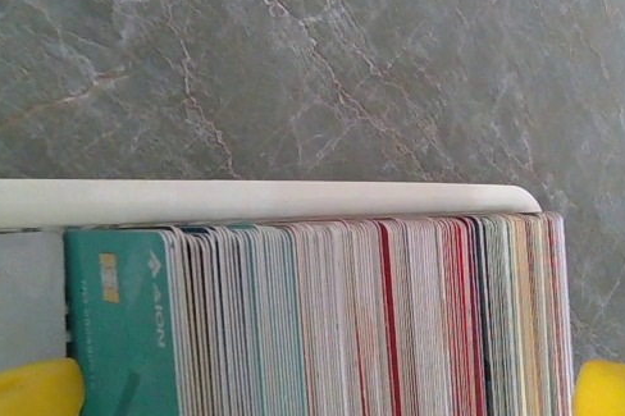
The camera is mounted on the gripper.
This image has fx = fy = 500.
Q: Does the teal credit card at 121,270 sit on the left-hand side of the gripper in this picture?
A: yes
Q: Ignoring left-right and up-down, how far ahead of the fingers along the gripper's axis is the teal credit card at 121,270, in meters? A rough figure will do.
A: 0.02
